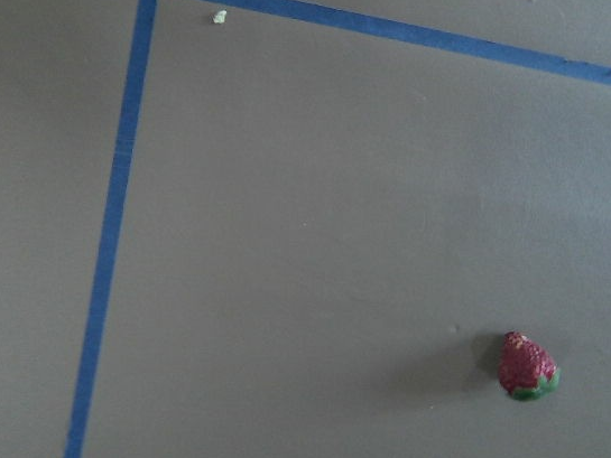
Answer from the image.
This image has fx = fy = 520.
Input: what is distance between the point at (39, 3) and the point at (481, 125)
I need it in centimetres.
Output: 24.7 cm
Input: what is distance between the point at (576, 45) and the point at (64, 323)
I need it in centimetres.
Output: 32.7 cm
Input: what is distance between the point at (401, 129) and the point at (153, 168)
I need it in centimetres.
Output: 13.9 cm
